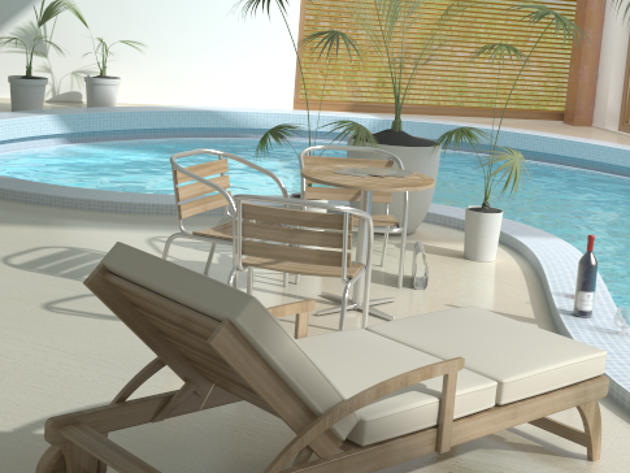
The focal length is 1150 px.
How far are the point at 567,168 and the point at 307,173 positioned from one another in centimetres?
822

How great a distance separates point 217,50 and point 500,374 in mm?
10916

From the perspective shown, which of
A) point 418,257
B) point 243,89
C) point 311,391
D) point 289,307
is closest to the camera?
point 311,391

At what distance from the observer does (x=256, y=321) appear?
3111 mm

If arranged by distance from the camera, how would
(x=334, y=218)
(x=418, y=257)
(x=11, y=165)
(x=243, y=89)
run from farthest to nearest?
(x=243, y=89)
(x=11, y=165)
(x=418, y=257)
(x=334, y=218)

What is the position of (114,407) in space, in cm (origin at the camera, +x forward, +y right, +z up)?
(372, -62, -53)

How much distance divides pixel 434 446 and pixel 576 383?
76 cm

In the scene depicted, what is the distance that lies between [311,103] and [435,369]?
11.7m

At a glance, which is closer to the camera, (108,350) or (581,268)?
(108,350)

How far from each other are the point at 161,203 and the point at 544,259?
2.69 meters

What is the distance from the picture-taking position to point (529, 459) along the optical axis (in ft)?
14.2

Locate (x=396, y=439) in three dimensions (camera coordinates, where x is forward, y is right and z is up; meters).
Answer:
(3.58, 0.25, -0.63)

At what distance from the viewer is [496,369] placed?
3.97m

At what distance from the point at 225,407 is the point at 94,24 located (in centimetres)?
992

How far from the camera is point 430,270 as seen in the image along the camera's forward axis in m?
7.08

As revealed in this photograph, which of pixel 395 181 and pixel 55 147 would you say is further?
pixel 55 147

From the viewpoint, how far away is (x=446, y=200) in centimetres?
1087

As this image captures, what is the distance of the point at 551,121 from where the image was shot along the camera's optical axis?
16013 millimetres

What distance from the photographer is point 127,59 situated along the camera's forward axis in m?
14.0

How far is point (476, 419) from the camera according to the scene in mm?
3807

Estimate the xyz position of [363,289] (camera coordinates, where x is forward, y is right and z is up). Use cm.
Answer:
(612, 26, -28)

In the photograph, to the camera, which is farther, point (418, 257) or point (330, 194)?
point (418, 257)

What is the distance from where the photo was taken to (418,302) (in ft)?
20.9
